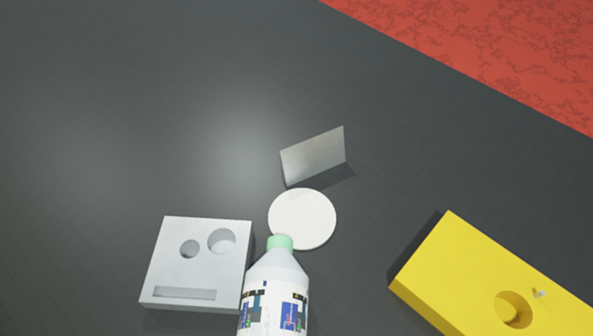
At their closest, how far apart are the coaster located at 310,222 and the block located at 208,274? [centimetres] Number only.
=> 2
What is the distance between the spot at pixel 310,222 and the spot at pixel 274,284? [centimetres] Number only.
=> 13
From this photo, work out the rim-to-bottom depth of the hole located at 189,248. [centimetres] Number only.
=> 2
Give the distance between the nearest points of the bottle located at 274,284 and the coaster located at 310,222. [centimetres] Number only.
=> 2
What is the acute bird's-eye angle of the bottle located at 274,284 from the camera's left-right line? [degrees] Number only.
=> 86
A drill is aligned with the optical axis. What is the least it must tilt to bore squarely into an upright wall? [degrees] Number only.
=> 55
